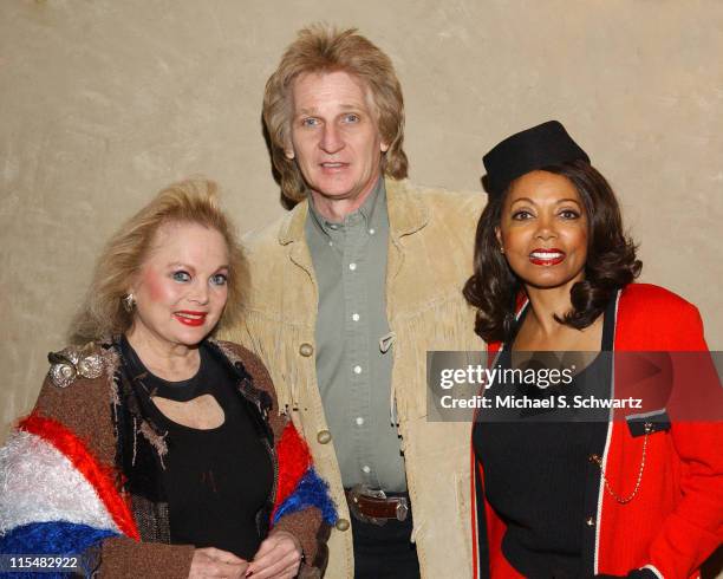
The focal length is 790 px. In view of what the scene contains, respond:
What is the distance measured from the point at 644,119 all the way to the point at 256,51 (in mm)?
1553

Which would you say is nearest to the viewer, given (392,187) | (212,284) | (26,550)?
(26,550)

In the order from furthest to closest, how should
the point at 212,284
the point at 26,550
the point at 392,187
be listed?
the point at 392,187 → the point at 212,284 → the point at 26,550

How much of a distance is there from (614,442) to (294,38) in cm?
196

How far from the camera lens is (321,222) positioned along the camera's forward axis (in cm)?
286

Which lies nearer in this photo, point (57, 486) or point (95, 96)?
point (57, 486)

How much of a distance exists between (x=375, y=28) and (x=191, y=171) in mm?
929

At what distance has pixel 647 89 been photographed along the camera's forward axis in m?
3.07

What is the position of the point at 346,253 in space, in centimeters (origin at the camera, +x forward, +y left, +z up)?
(279, 5, 13)

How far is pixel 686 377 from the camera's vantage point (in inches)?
87.7

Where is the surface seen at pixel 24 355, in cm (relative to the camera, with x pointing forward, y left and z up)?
(326, 140, -27)

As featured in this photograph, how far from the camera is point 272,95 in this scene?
9.36 feet

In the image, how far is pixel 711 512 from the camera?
7.03 feet

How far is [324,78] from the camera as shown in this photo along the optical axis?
2.72m

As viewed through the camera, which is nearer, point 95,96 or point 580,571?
point 580,571

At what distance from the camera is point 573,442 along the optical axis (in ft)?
7.46

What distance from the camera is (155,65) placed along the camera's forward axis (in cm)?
313

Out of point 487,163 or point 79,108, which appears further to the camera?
point 79,108

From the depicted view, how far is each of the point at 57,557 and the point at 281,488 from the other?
0.73m

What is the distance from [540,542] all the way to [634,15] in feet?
6.61

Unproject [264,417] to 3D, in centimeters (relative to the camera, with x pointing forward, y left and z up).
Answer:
(255, 32, -42)

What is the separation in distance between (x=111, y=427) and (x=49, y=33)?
1.77 metres

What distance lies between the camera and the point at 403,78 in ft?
10.3
